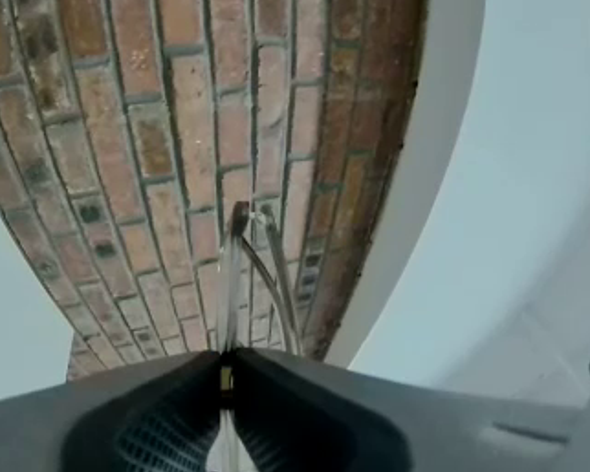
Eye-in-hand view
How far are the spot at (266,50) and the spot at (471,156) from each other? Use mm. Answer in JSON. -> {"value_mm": 331}
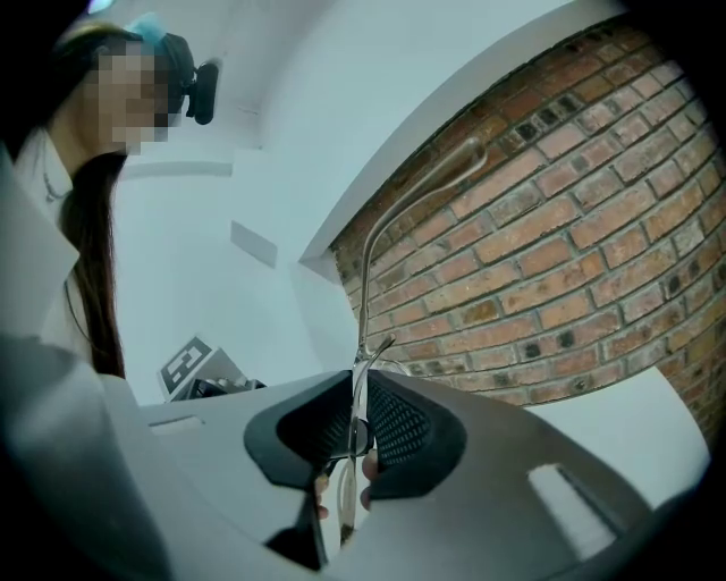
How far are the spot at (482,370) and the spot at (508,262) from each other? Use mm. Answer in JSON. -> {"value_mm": 260}
